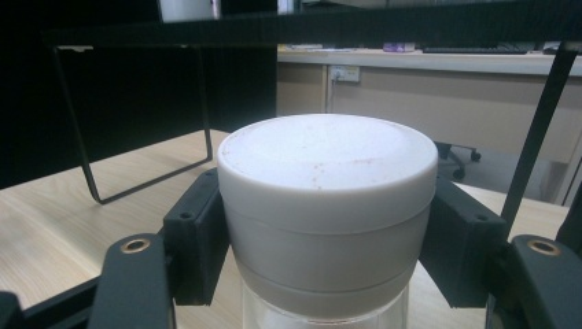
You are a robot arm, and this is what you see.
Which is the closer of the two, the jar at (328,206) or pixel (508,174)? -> the jar at (328,206)
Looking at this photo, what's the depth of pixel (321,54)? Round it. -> roughly 169 centimeters
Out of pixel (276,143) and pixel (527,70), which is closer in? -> pixel (276,143)
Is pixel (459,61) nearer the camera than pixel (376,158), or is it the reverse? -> pixel (376,158)
